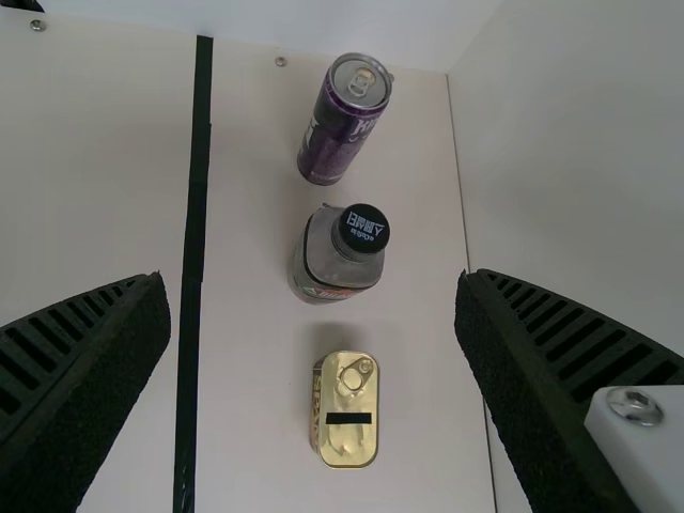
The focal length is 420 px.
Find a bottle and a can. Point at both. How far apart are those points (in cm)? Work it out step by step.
Bottle: at (338, 261), depth: about 31.6 cm
Can: at (355, 93), depth: about 34.3 cm
Offset in the image plane: about 13.8 cm
Depth offset = 34.3 - 31.6 = 2.7 cm
Distance = sqrt(offset in the image plane^2 + depth offset^2) = sqrt(13.8^2 + 2.7^2) = 14.1 cm
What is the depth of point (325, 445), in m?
0.37
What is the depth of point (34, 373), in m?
0.07
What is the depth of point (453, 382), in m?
0.46
